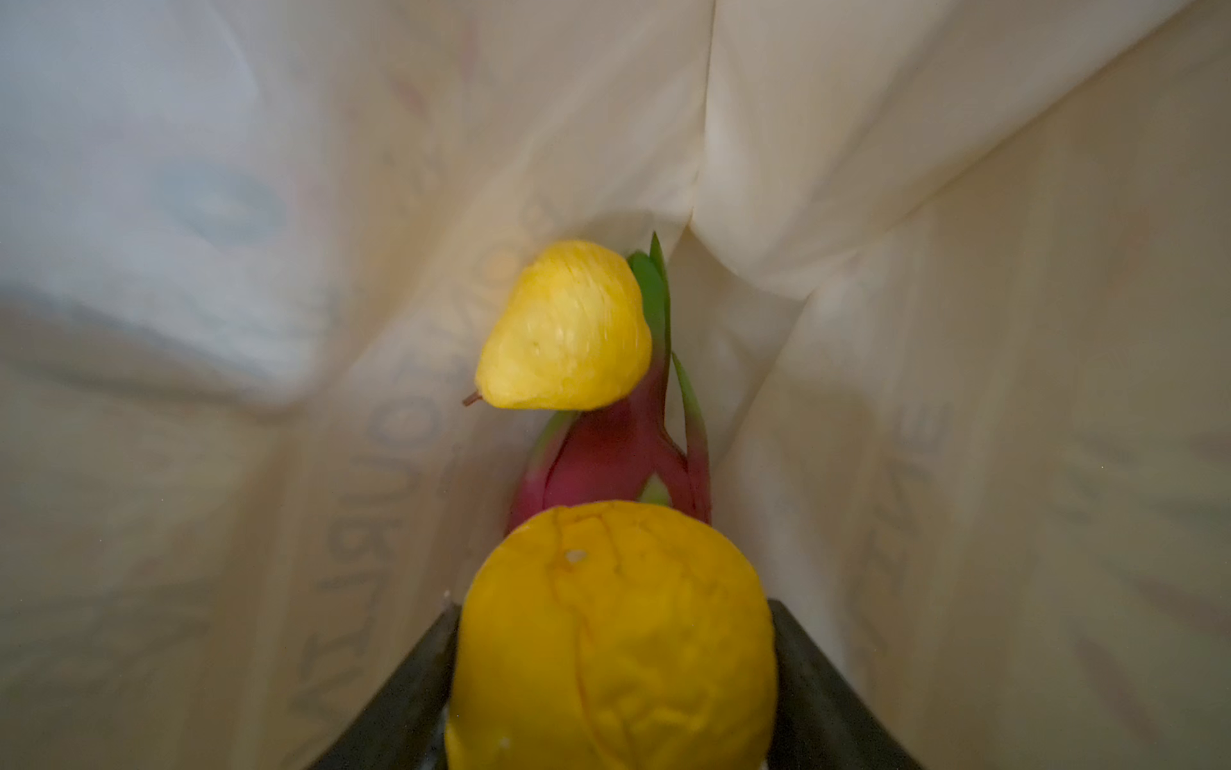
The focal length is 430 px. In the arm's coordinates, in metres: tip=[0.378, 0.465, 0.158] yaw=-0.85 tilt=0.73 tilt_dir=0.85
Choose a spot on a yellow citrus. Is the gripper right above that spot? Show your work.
Yellow citrus: at (610, 620)
Spot straight below the gripper: (610, 626)
Gap right in the image ≈ 0.004 m
Gap up in the image ≈ 0.007 m
Image right, in the arm's axes = (cos(yaw), sin(yaw)) = (cos(-0.85), sin(-0.85)) = (0.660, -0.751)
Image up, in the arm's axes = (-sin(yaw), cos(yaw)) = (0.751, 0.660)
Move = gap right × image right + gap up × image up = 0.004 × (0.660, -0.751) + 0.007 × (0.751, 0.660) = (0.008, 0.002) m
Target = tip + move = (0.378, 0.465) + (0.008, 0.002) = (0.386, 0.467) m
Distance to move = √(0.008² + 0.002²) = 0.008 m
Lined up (within 0.02 m)? 0.008 < 0.02, so yes
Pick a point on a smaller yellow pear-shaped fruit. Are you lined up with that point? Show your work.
Smaller yellow pear-shaped fruit: at (566, 329)
Spot straight below the gripper: (610, 626)
Gap right in the image ≈ -0.015 m
Gap up in the image ≈ 0.071 m
Image right, in the arm's axes = (cos(yaw), sin(yaw)) = (cos(-0.85), sin(-0.85)) = (0.660, -0.751)
Image up, in the arm's axes = (-sin(yaw), cos(yaw)) = (0.751, 0.660)
Move = gap right × image right + gap up × image up = -0.015 × (0.660, -0.751) + 0.071 × (0.751, 0.660) = (0.043, 0.058) m
Target = tip + move = (0.378, 0.465) + (0.043, 0.058) = (0.421, 0.523) m
Distance to move = √(0.043² + 0.058²) = 0.072 m
Lined up (within 0.02 m)? 0.072 ≥ 0.02, so no
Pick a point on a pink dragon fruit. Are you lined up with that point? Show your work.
Pink dragon fruit: at (610, 459)
Spot straight below the gripper: (610, 626)
Gap right in the image ≈ -0.006 m
Gap up in the image ≈ 0.039 m
Image right, in the arm's axes = (cos(yaw), sin(yaw)) = (cos(-0.85), sin(-0.85)) = (0.660, -0.751)
Image up, in the arm's axes = (-sin(yaw), cos(yaw)) = (0.751, 0.660)
Move = gap right × image right + gap up × image up = -0.006 × (0.660, -0.751) + 0.039 × (0.751, 0.660) = (0.025, 0.030) m
Target = tip + move = (0.378, 0.465) + (0.025, 0.030) = (0.403, 0.495) m
Distance to move = √(0.025² + 0.030²) = 0.039 m
Lined up (within 0.02 m)? 0.039 ≥ 0.02, so no
